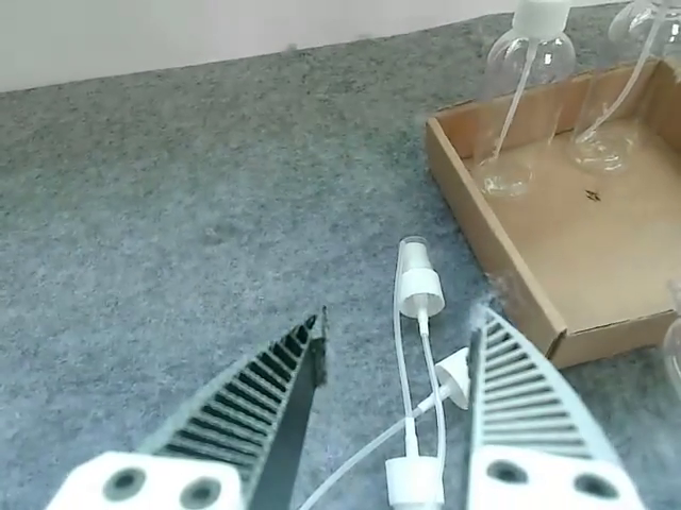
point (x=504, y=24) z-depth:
397mm
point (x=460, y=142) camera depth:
302mm
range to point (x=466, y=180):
251mm
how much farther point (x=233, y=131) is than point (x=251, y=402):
265mm
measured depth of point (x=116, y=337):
267mm
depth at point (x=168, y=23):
398mm
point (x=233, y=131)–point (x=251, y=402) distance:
299mm
